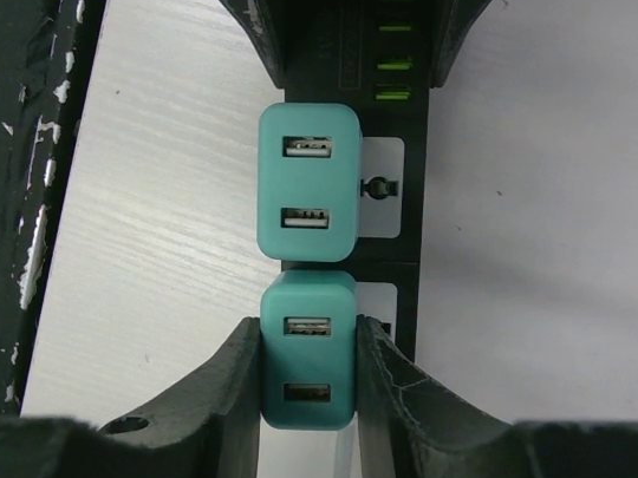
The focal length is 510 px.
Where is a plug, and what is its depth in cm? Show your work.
Pixel: (307, 131)
Edges: (308, 261), (310, 104)
Span in the image = sqrt((310 - 308)**2 + (261 - 104)**2) = 157 px
True span ~ 3.9 cm
Depth = focal length * true span / span in the image = 510 * 3.9 / 157 = 12.7 cm
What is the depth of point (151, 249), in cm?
21.6
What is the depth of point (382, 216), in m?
0.17
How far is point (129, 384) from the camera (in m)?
0.23
